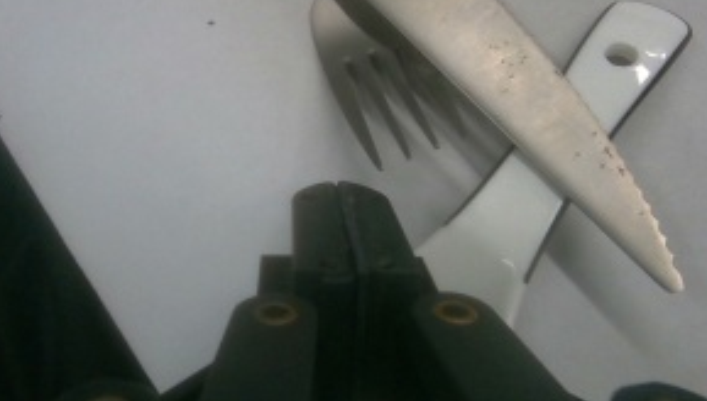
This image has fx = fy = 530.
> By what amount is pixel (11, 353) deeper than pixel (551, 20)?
roughly 1.4 inches
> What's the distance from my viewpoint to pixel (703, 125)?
roughly 4.8 inches
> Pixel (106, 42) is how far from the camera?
roughly 5.4 inches
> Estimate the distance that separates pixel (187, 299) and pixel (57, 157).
roughly 2.1 inches
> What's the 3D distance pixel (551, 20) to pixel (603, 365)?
roughly 3.0 inches
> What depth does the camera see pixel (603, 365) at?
roughly 4.5 inches
